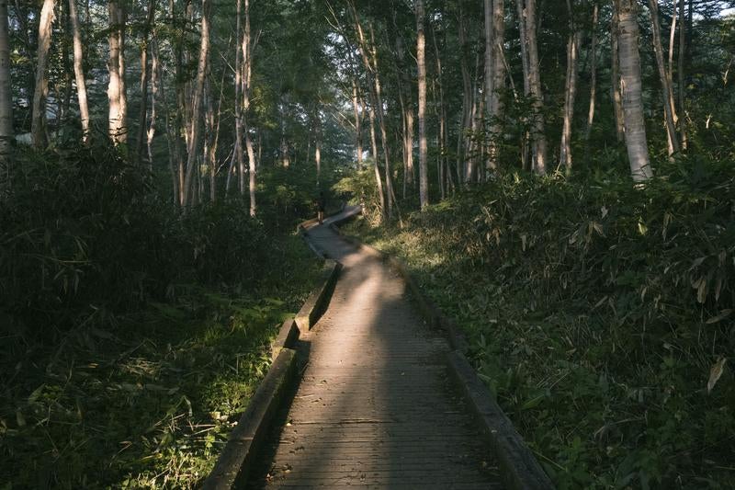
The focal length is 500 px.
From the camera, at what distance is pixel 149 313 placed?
19.7 ft

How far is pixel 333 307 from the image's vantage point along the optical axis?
369 inches

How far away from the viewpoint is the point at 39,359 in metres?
4.47

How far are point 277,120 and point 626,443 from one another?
130 ft

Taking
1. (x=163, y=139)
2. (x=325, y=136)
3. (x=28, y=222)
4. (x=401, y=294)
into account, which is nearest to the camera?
(x=28, y=222)

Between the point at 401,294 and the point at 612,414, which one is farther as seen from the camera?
the point at 401,294

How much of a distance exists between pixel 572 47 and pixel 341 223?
1911 cm

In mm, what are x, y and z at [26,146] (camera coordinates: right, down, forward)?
(-3911, -1126, 5773)

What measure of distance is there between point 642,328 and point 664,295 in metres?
0.43

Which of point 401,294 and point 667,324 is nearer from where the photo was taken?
point 667,324

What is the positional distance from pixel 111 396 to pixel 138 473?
1203 millimetres

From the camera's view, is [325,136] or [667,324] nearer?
[667,324]

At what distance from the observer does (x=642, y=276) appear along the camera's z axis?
4.18 m

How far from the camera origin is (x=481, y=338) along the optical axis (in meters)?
5.78

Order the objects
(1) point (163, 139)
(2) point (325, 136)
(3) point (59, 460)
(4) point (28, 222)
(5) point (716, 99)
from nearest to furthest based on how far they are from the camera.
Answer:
(3) point (59, 460), (4) point (28, 222), (5) point (716, 99), (1) point (163, 139), (2) point (325, 136)

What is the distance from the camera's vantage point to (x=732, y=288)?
3.53 m

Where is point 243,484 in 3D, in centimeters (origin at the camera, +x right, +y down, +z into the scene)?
(-83, 159, 335)

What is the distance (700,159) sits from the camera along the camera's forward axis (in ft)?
13.3

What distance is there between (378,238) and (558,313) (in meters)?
15.2

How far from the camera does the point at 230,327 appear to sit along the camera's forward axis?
6.66m

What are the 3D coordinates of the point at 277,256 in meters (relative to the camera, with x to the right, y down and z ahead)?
(-2.19, 0.29, 12.21)

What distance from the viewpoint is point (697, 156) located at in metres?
4.30

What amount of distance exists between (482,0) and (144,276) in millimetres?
18086
